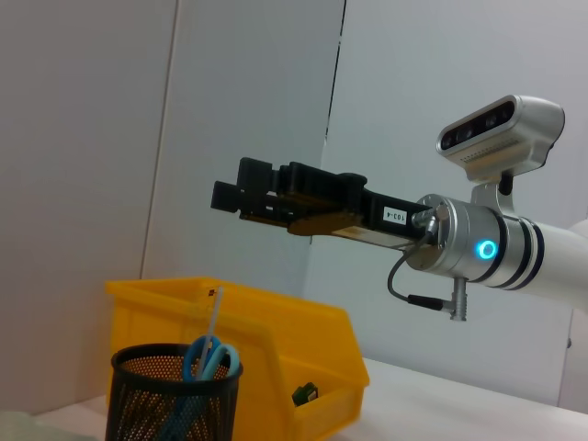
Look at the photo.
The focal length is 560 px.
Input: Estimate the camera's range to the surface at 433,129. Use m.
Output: 0.852 metres
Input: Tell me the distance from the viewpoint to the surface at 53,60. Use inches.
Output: 18.3 inches
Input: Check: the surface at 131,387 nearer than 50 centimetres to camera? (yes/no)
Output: yes
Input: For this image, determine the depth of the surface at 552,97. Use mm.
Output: 782 millimetres
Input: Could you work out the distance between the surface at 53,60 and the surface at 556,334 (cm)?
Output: 69.2 centimetres
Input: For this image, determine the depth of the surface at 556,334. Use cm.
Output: 76.3 centimetres
